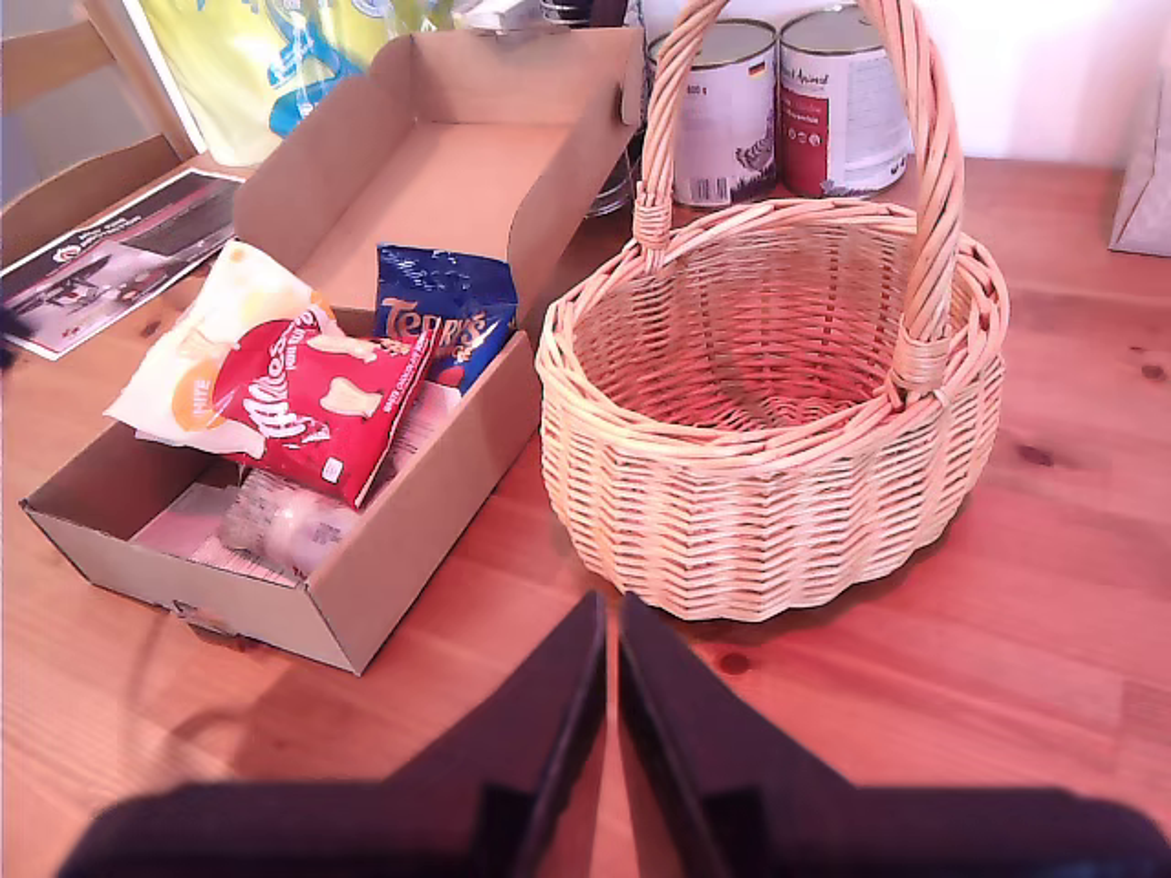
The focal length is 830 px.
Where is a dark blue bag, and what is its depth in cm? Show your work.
Location: (443, 317)
Edge pixels: (438, 380), (449, 253)
Apparent span = √((449 - 438)² + (380 - 253)²) = 127 px
True span ≈ 7.6 cm
Distance = focal length × true span / apparent span = 830 × 7.6 / 127 = 49.7 cm
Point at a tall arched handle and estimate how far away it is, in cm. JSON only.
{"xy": [928, 238], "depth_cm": 27.2}
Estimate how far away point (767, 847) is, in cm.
5.3
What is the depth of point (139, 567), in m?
0.419
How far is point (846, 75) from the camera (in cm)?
60.7
